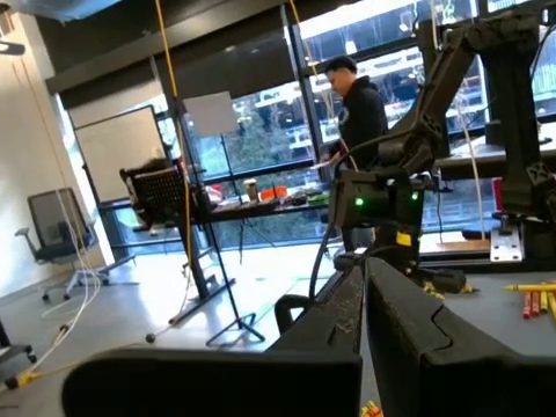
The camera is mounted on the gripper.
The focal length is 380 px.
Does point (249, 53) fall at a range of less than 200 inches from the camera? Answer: yes
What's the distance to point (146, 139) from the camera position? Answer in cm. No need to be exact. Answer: 397 centimeters
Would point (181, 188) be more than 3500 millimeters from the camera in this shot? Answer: no
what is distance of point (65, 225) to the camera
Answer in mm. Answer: 4217 millimeters
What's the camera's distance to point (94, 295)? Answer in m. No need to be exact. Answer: 3.99 meters
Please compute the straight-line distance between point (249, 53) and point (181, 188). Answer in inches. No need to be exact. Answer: 68 inches
